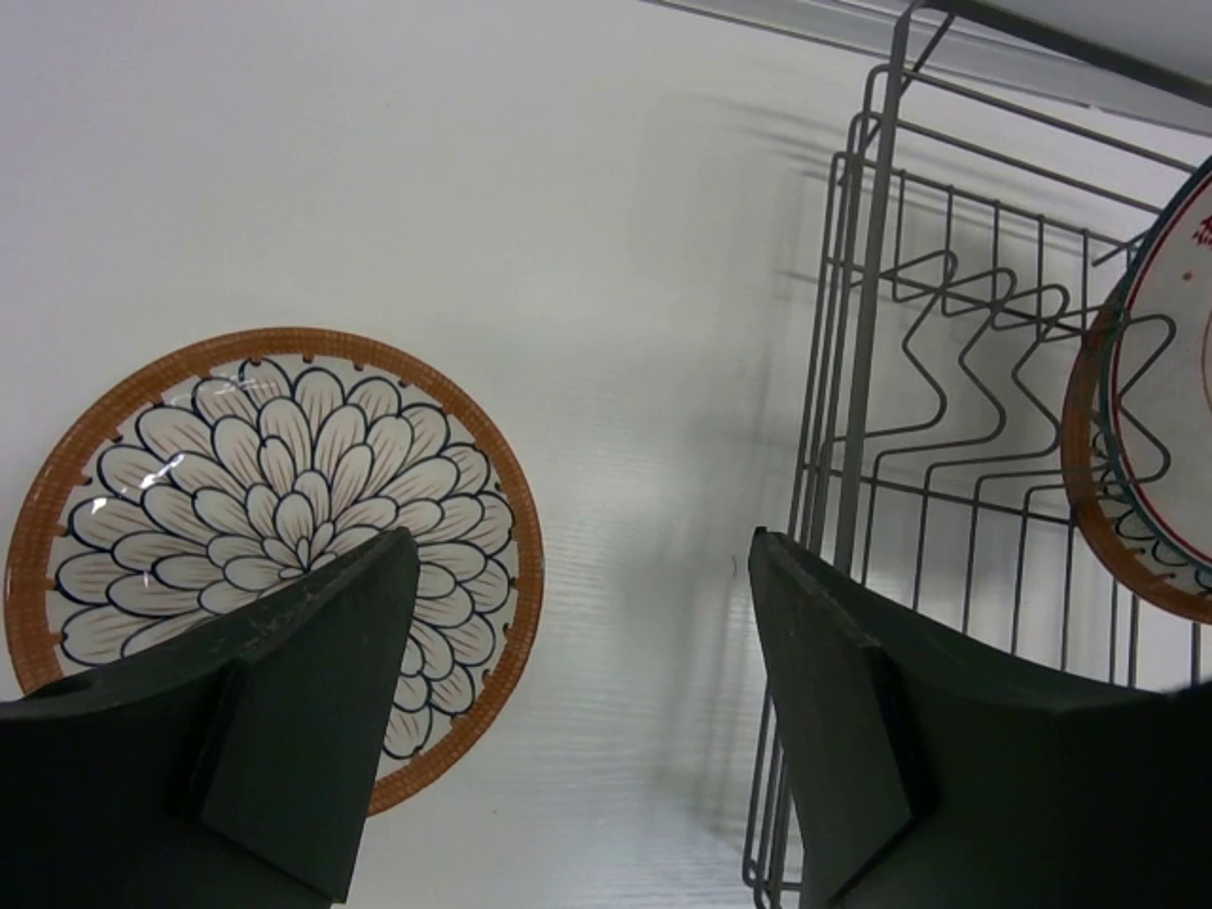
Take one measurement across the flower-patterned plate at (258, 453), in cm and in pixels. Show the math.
Physical span ~ 21.0 cm
Edges: (46, 462), (534, 633)
Span in pixels = sqrt((534 - 46)**2 + (633 - 462)**2) = 517 px
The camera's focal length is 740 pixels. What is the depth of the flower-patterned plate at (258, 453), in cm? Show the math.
Depth = focal length * physical span / span in pixels = 740 * 21.0 / 517 = 30.1 cm
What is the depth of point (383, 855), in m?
0.320
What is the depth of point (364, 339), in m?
0.318
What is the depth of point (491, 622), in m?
0.328
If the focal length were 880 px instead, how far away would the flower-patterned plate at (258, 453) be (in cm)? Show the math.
Depth = focal length * physical span / span in pixels = 880 * 21.0 / 517 = 35.7 cm
